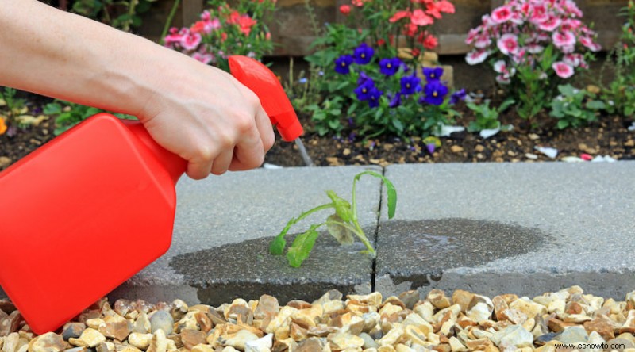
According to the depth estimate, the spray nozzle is 0.943 m from the camera.
